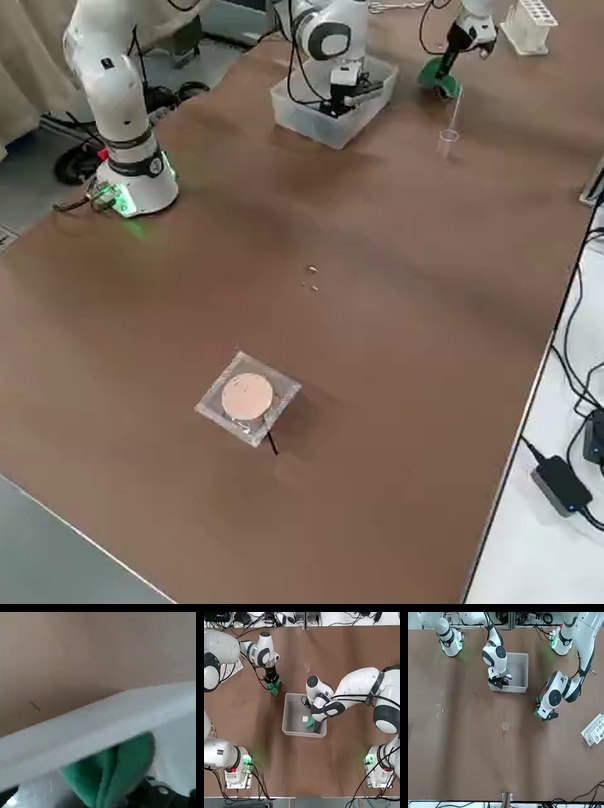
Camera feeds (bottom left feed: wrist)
The gap from the gripper tips to the box near [84, 726] is around 6.8 centimeters.
